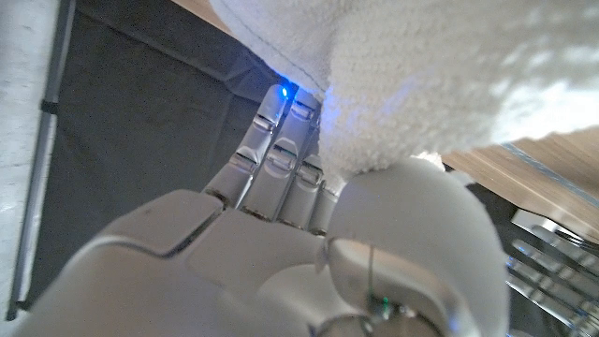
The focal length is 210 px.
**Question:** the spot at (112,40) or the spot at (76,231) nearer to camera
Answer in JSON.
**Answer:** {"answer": "spot at (112,40)"}

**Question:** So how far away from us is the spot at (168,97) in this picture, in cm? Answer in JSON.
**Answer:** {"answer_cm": 49.8}

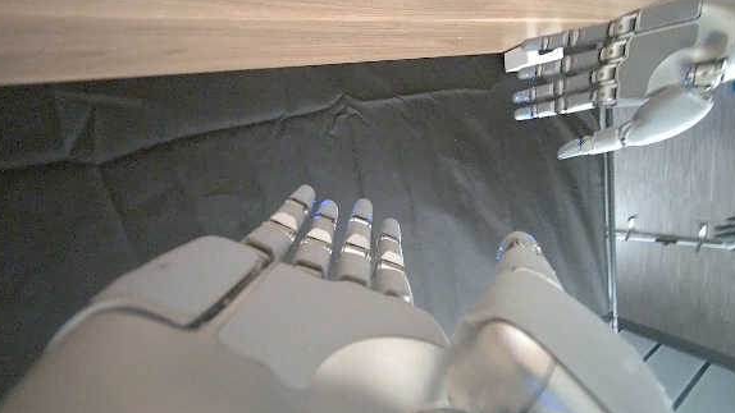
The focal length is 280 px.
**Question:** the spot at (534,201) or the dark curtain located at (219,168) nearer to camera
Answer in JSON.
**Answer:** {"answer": "dark curtain located at (219,168)"}

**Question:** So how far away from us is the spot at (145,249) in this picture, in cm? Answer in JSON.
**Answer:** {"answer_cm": 46.3}

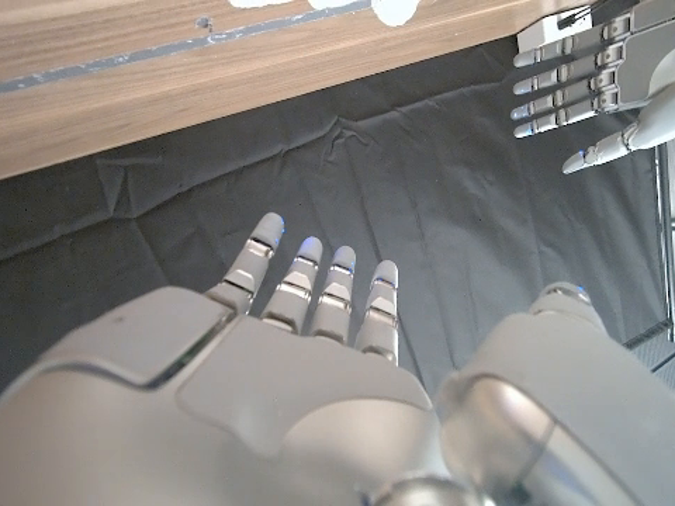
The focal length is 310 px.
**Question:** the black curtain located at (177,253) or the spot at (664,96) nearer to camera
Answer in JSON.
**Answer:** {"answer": "spot at (664,96)"}

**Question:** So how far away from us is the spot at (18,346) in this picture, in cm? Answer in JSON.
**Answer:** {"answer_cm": 53.5}

